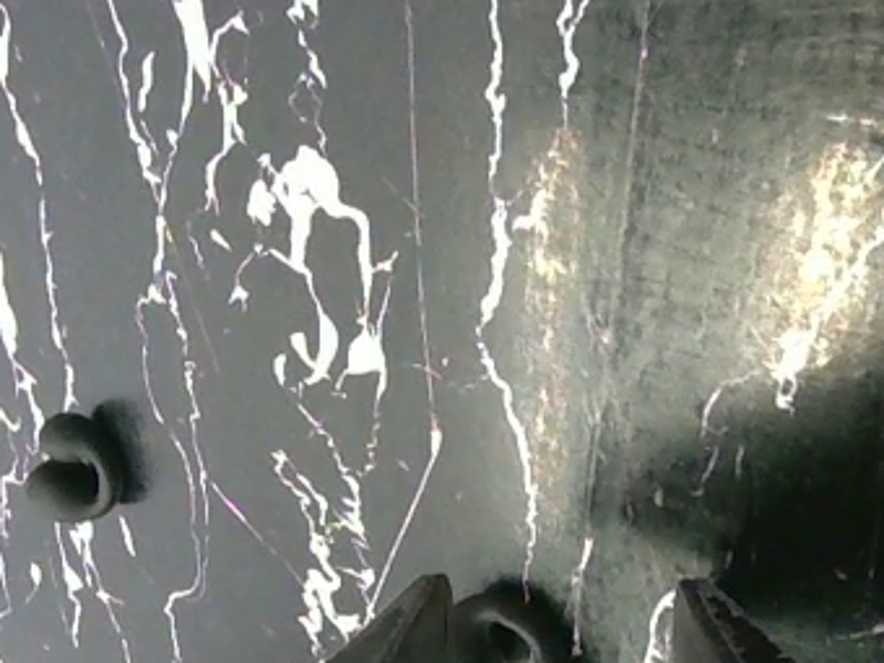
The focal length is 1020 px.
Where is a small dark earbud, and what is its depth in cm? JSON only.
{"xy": [79, 484], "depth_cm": 24.0}
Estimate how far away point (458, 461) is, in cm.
17.4
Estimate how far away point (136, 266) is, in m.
0.21
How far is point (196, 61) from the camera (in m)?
0.18
